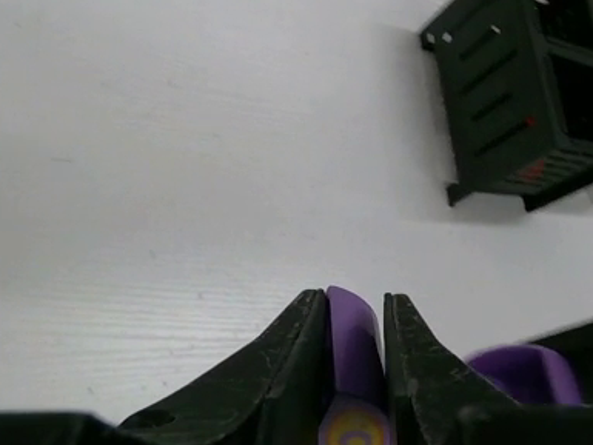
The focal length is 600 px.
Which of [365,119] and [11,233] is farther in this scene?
[365,119]

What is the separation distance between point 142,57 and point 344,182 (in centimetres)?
17.9

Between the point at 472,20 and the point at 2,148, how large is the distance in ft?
1.26

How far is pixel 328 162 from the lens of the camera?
0.50 m

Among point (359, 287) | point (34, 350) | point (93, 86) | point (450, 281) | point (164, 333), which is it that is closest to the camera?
point (34, 350)

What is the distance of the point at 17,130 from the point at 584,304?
51.6cm

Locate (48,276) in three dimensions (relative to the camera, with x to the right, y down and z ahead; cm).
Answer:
(-14.8, 3.3, 38.4)

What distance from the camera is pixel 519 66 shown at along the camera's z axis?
47.1 centimetres

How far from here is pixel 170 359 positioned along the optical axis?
39.6 cm

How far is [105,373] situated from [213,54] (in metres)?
0.25

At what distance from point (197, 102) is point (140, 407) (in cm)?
22.2

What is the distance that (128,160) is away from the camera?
1.407ft

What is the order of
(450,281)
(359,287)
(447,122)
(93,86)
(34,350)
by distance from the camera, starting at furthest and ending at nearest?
(447,122) → (450,281) → (359,287) → (93,86) → (34,350)

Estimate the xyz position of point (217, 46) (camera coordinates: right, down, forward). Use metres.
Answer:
(-0.061, -0.138, 0.491)

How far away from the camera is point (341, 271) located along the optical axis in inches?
18.51

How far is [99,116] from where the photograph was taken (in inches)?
16.98

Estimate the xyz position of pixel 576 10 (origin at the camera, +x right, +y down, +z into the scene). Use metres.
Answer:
(0.258, -0.197, 0.530)

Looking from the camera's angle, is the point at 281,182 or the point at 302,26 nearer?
the point at 281,182

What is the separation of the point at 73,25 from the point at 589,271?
20.48 inches

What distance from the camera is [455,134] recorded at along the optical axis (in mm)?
544

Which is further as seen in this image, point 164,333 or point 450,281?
point 450,281

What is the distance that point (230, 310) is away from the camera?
423 mm

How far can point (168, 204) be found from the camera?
0.43m
